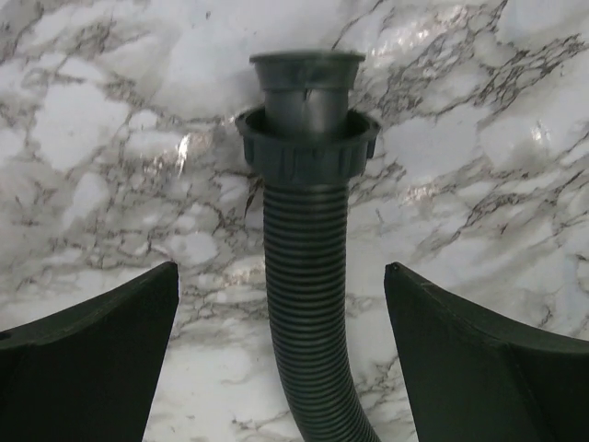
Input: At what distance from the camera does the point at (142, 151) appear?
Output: 20.8cm
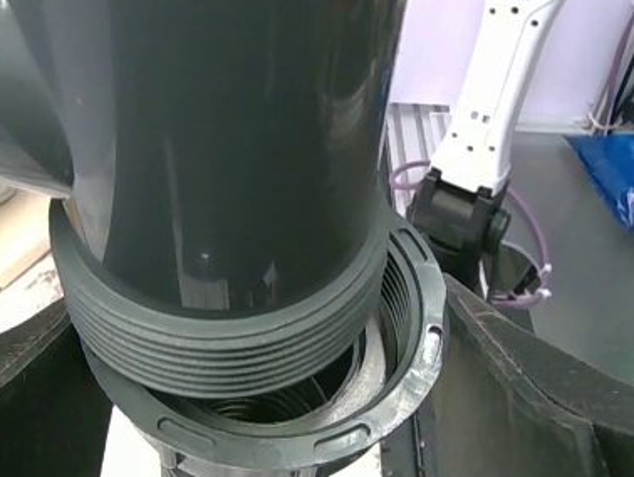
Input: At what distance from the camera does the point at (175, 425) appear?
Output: 10.6cm
